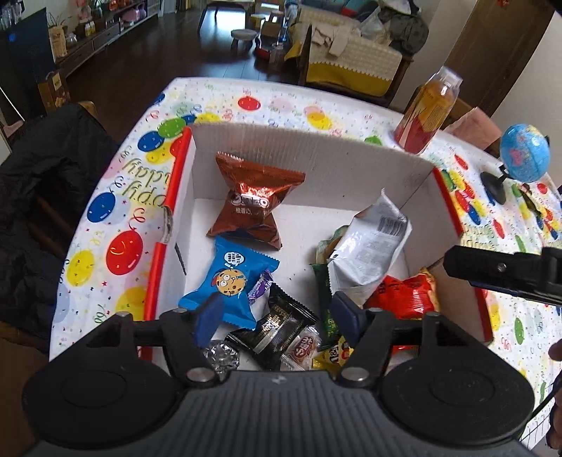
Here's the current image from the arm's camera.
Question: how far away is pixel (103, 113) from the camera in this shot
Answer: 1384 mm

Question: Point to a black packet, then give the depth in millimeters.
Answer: (277, 328), 218 mm

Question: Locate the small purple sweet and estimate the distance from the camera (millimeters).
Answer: (260, 286), 234 mm

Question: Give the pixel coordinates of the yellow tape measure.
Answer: not in the image

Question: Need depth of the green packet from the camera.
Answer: 255 mm

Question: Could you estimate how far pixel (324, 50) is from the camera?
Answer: 1507 mm

